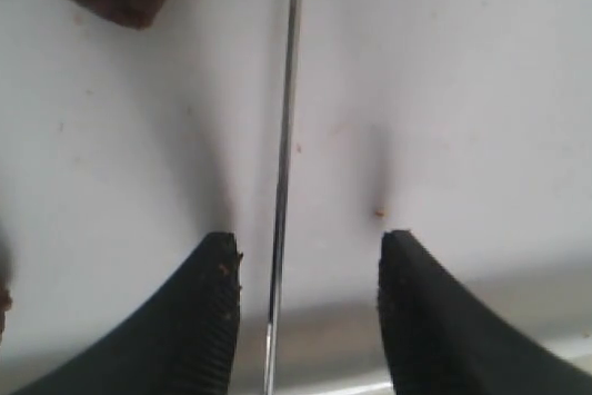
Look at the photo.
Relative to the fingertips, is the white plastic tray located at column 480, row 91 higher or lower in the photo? higher
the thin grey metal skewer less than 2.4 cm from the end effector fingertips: yes
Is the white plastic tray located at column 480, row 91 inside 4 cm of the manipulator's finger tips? no
